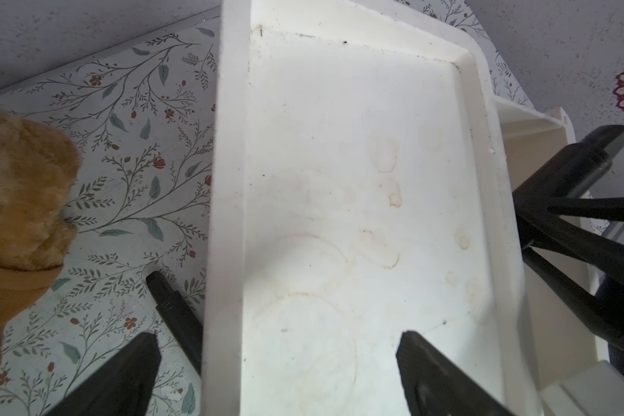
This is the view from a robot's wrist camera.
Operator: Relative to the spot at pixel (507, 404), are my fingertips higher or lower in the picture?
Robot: Higher
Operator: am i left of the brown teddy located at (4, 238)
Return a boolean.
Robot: False
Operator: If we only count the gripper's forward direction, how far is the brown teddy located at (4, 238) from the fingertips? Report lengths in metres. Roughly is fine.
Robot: 0.14
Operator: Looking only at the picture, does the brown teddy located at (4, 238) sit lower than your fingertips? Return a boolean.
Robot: False
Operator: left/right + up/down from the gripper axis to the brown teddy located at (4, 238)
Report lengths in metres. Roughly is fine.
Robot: 0.26 to the left and 0.05 down
